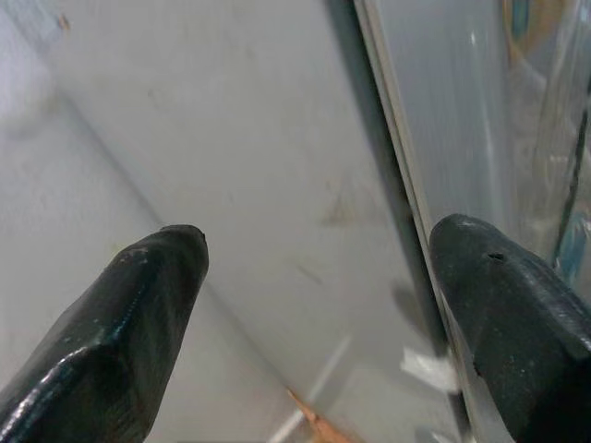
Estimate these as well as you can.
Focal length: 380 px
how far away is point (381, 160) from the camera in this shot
The camera is 13.4 centimetres from point (381, 160).

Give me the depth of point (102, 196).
I'd estimate 52.1 centimetres.

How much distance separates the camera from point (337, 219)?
About 18.4 centimetres from the camera.

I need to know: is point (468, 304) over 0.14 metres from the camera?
Nope.

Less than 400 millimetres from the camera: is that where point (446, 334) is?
Yep.

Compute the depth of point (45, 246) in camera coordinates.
I'd estimate 49.3 centimetres.

